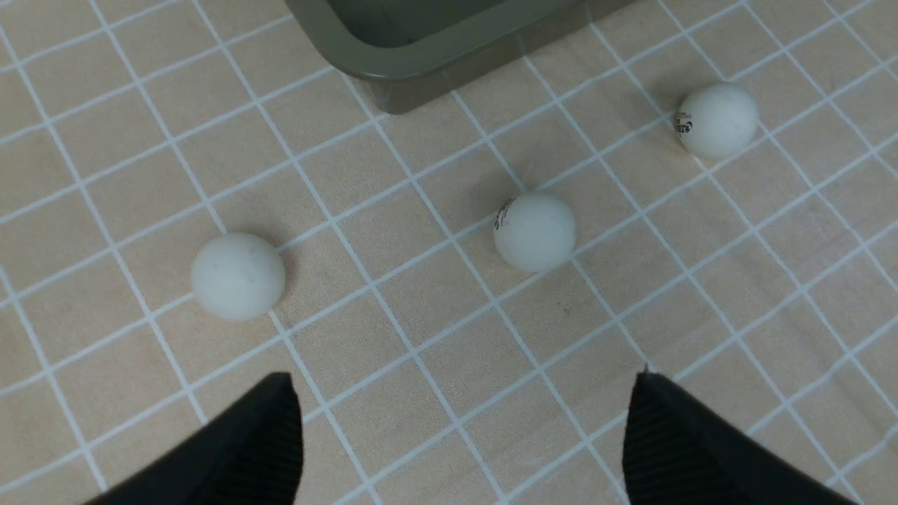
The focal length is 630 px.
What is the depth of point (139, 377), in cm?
28.7
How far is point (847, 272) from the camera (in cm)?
33.9
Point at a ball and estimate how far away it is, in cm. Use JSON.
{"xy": [238, 274], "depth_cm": 27.0}
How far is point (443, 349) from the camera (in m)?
0.30
